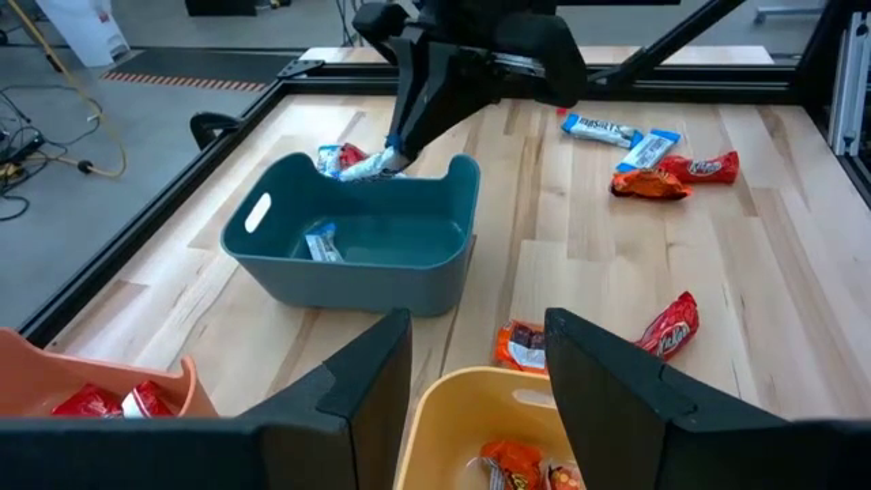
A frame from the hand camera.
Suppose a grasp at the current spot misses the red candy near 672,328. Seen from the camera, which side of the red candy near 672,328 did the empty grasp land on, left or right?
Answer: left
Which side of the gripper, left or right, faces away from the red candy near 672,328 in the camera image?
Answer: left
